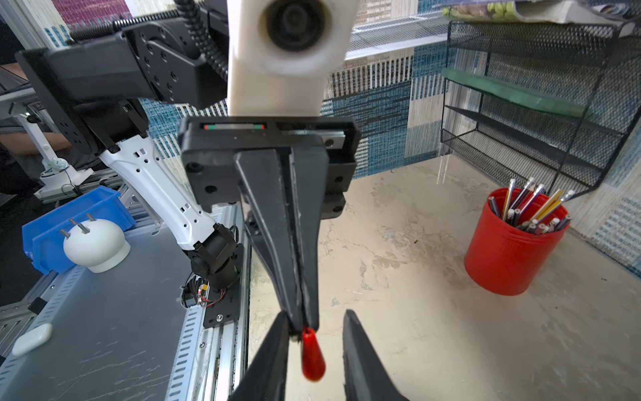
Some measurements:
please estimate depth for point 418,158
About 855 millimetres
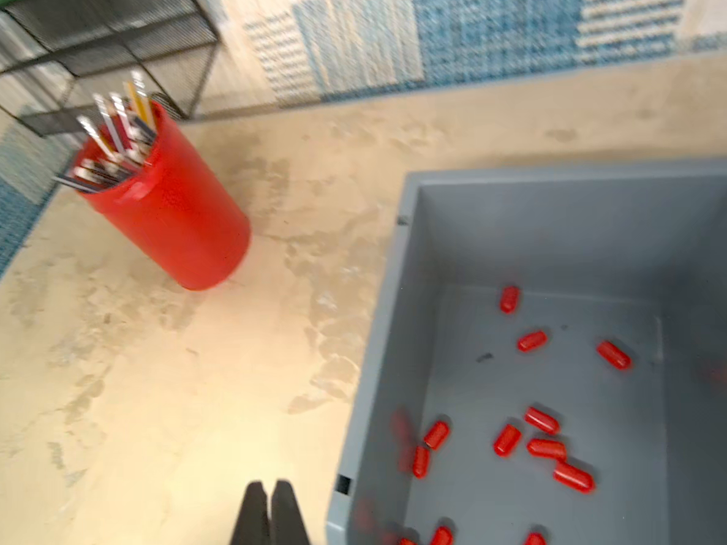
please estimate depth for point 518,211
About 276 millimetres
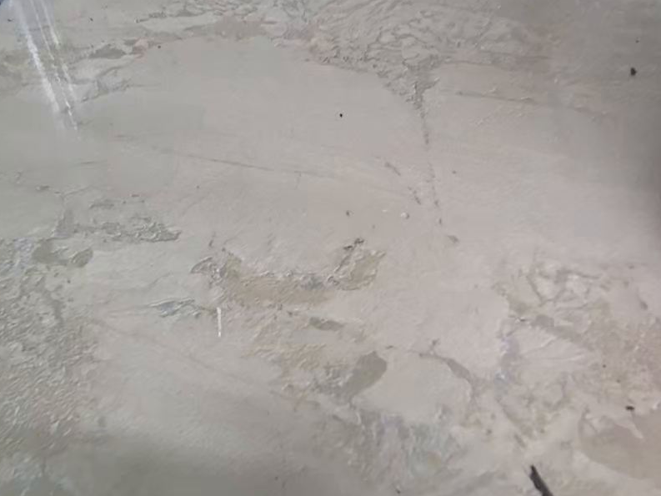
please estimate depth for point 112,237
About 223 millimetres
